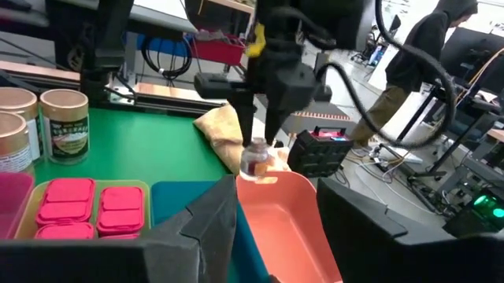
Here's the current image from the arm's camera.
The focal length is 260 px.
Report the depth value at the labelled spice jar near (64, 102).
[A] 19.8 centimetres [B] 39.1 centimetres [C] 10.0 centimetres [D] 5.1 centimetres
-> B
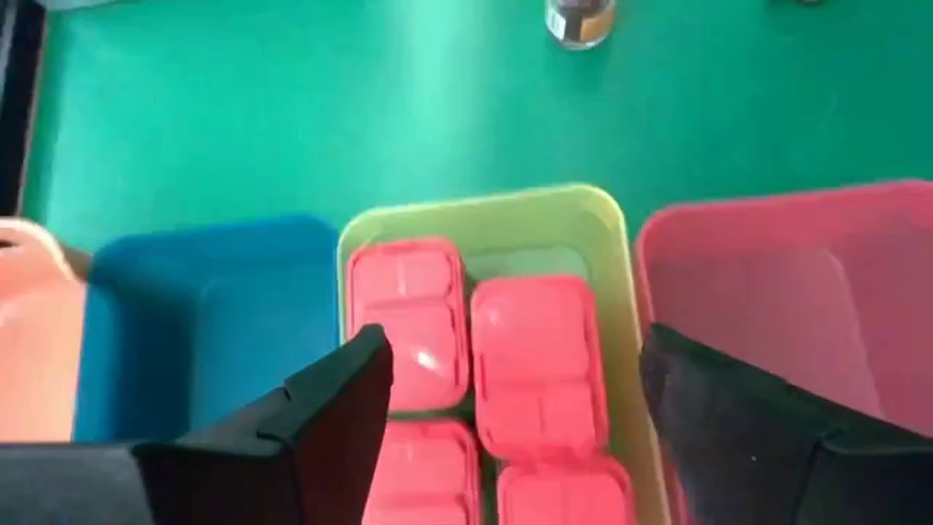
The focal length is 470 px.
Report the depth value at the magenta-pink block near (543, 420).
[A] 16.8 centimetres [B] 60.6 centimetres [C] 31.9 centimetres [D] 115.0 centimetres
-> A
